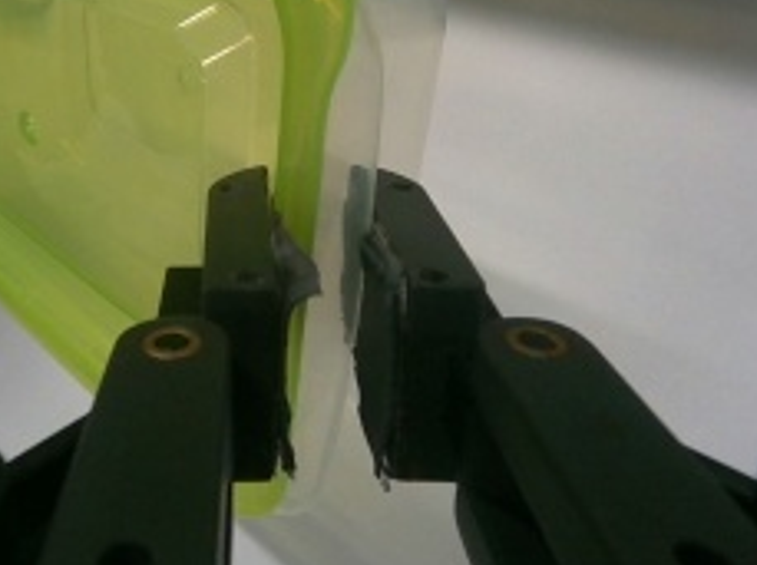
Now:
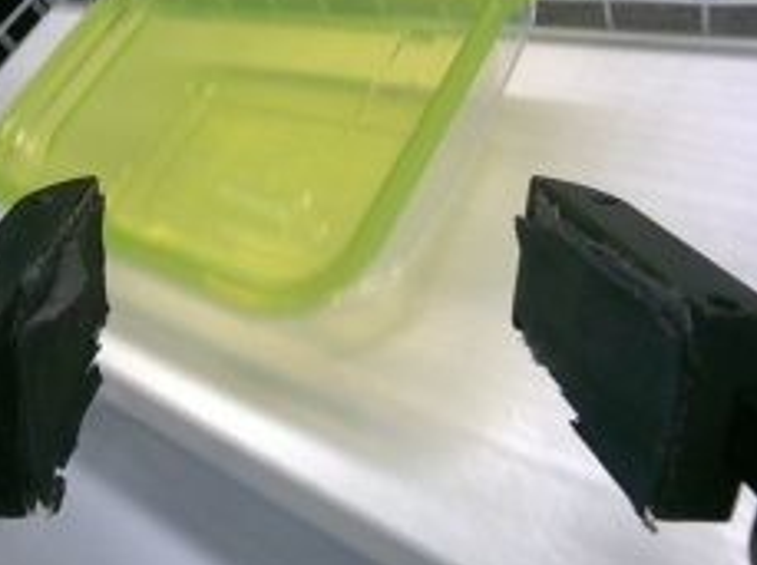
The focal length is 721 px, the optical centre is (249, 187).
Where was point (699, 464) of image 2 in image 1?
on the gripper
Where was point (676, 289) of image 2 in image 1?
on the gripper
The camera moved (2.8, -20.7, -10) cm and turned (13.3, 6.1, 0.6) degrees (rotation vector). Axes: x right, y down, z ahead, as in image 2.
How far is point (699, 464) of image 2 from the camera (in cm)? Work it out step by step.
In image 1: it moves with the camera, so can't triangulate
Depth ~ 7.1 cm
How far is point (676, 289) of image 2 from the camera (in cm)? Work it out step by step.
In image 1: it moves with the camera, so can't triangulate
Depth ~ 6.9 cm
